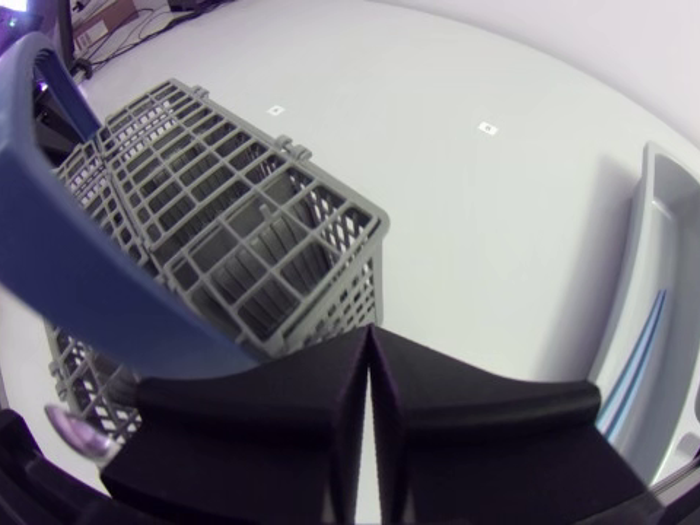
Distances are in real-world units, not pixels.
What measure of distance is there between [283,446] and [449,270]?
8.21 inches

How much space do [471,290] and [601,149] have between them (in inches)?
9.65

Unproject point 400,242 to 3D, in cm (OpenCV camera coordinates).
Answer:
(3.8, -1.5, 24.7)

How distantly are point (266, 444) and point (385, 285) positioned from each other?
194mm

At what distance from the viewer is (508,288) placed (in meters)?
0.219

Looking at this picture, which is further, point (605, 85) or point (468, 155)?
point (605, 85)

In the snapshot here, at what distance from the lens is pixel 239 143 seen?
15.1 cm

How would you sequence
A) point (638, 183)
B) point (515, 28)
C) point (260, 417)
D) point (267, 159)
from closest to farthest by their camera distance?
point (260, 417) < point (267, 159) < point (638, 183) < point (515, 28)

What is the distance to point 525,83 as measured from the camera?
1.099 feet

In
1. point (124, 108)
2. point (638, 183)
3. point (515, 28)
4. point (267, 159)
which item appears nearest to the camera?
point (267, 159)

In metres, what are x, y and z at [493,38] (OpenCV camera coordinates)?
(0.224, -0.356, 0.403)

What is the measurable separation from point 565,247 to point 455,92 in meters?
0.218

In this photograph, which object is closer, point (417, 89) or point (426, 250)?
point (426, 250)

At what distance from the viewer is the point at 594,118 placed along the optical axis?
29.8 cm

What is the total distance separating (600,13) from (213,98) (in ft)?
1.866

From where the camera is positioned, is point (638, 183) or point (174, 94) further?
point (638, 183)

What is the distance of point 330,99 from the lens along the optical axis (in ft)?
1.124

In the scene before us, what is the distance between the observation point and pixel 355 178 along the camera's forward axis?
0.924 ft

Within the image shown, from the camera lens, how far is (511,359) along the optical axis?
0.195 m

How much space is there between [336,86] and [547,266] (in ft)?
0.995

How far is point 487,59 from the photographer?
367 millimetres

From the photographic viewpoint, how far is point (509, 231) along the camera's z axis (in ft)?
0.790

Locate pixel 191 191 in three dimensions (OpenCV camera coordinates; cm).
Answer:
(-7.2, -3.1, 13.5)
